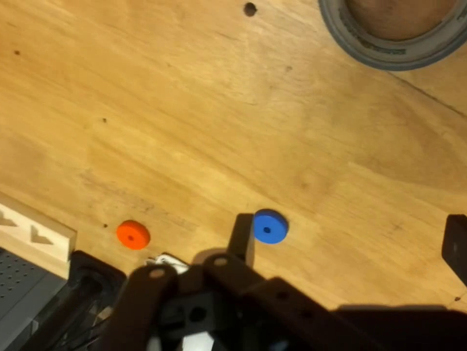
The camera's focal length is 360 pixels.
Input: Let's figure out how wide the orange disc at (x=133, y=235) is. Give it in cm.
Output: approximately 4.0 cm
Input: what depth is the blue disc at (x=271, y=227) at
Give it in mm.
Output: approximately 350 mm
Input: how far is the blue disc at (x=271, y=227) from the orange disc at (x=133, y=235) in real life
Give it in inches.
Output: approximately 6.8 in
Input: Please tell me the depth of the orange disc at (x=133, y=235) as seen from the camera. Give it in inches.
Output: approximately 16.2 in
